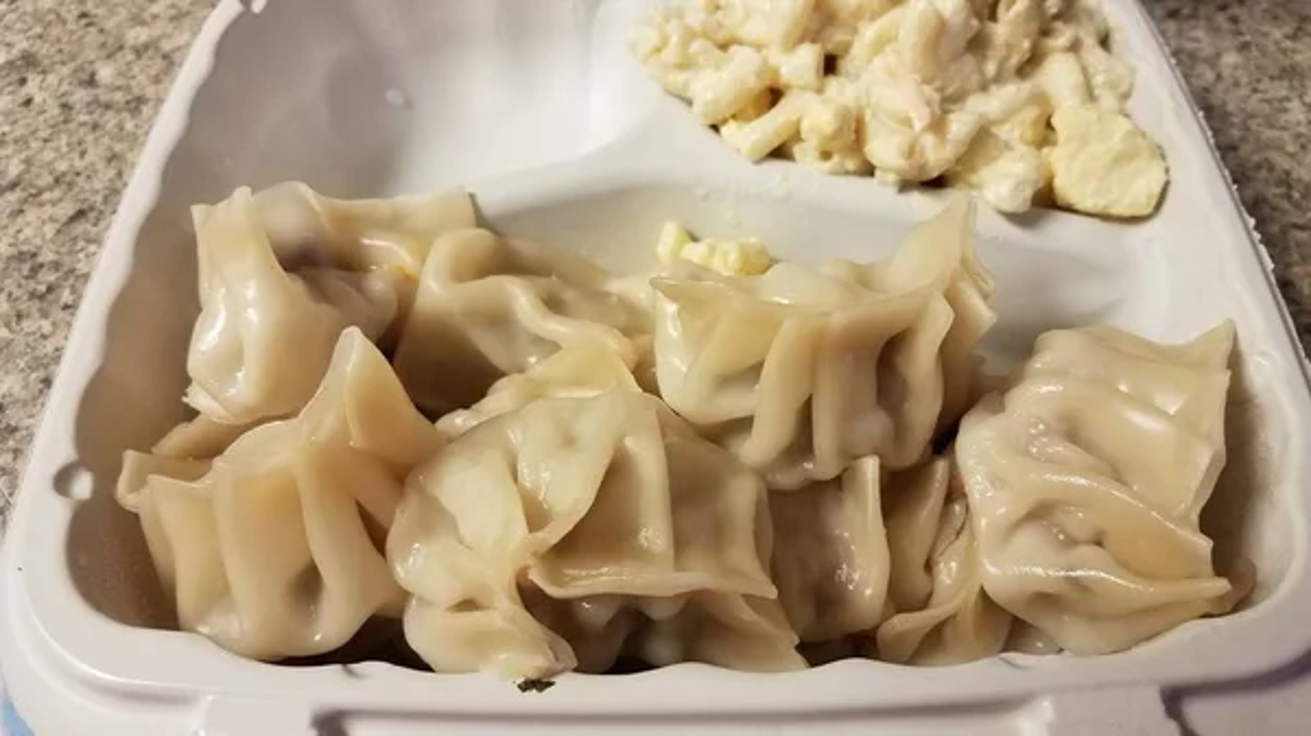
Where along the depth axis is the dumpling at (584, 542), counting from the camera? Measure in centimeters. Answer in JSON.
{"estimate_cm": 33.6}

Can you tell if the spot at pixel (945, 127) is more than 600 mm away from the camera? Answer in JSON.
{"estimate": false}

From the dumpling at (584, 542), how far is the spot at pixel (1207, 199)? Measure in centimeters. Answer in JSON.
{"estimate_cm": 15.7}

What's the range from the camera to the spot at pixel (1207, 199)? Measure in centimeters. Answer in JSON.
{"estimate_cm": 40.1}

